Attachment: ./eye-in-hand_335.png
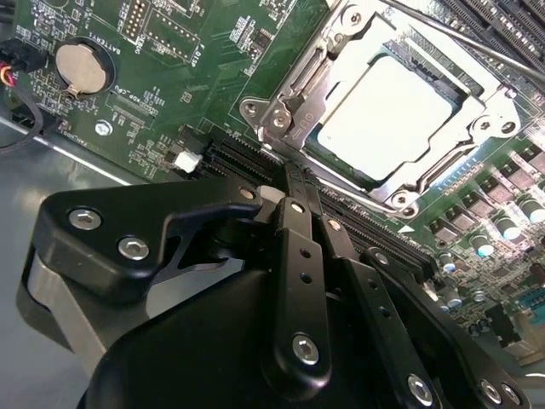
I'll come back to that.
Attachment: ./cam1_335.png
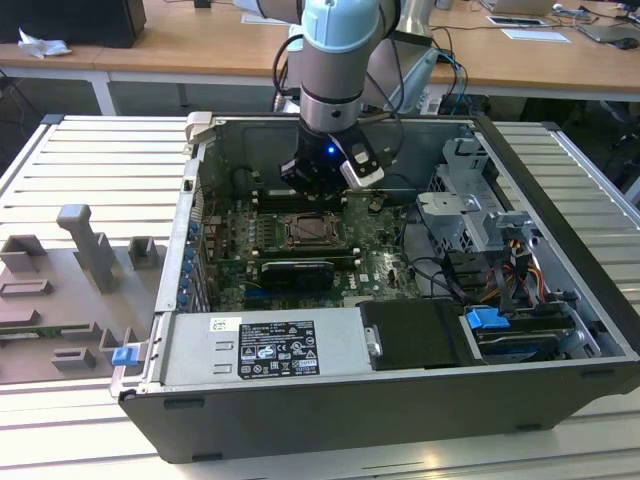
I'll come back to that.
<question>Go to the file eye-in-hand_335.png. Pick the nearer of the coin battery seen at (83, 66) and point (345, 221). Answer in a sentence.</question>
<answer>Between the coin battery seen at (83, 66) and point (345, 221), the one closer to the camera is the coin battery seen at (83, 66).</answer>
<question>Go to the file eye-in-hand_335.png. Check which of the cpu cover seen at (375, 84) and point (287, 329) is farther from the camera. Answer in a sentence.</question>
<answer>Between the cpu cover seen at (375, 84) and point (287, 329), the greater distance from the camera belongs to the cpu cover seen at (375, 84).</answer>
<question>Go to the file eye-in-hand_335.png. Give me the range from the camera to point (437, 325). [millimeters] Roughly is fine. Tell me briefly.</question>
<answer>The scene depth at point (437, 325) is 94 millimeters.</answer>
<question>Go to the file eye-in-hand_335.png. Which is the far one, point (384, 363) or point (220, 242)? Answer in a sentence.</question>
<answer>Measured from the camera, the farther of point (384, 363) and point (220, 242) is point (220, 242).</answer>
